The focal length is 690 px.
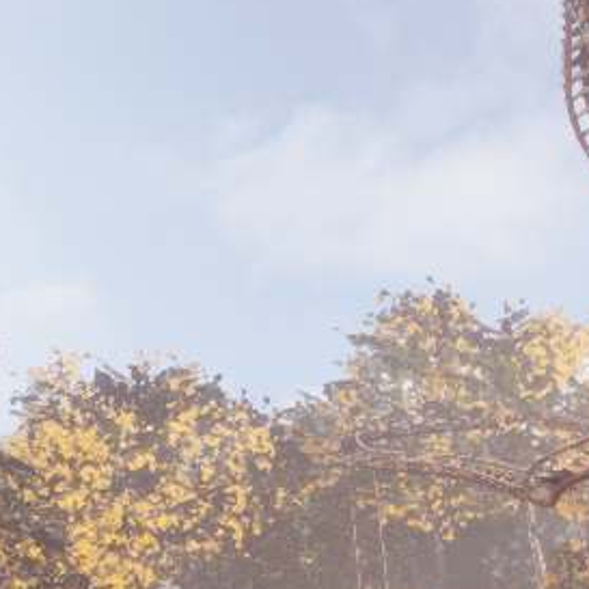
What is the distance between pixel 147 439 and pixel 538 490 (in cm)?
4123

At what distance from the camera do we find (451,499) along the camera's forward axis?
246 feet

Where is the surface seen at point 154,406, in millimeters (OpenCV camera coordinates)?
(-13027, 10927, 65875)

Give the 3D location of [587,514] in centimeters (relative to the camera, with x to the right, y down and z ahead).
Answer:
(3003, 2263, 6722)

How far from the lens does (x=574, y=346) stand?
7694 cm

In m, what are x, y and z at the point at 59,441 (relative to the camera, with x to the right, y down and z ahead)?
(-15.53, 10.03, 46.80)

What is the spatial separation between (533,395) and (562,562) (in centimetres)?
2802

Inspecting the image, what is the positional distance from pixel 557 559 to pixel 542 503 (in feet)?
59.4

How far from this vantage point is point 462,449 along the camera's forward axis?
230 feet

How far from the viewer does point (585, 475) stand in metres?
25.4

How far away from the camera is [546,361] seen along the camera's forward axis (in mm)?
74140

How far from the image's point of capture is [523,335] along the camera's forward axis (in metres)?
72.5

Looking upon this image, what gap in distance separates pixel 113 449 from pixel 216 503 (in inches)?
427

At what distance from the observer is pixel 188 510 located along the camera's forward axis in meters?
65.4

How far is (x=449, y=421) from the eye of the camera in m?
71.4

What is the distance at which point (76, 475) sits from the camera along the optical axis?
46462 mm
